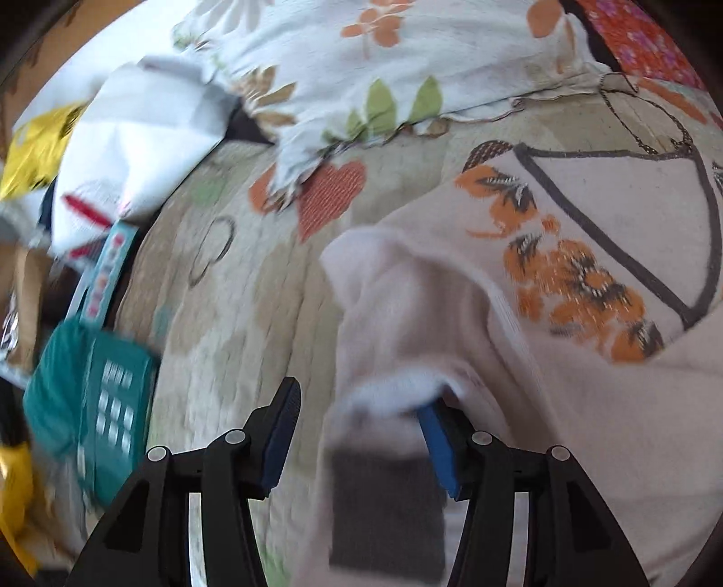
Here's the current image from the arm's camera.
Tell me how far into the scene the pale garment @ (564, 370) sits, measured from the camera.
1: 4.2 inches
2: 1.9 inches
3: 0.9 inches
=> 1
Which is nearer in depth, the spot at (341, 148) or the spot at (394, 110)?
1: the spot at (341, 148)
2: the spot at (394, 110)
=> 2
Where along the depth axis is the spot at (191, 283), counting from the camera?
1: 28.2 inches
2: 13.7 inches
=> 2
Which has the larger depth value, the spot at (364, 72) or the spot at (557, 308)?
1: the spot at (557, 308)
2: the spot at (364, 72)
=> 2
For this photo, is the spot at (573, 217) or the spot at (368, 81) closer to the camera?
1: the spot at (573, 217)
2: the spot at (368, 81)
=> 1
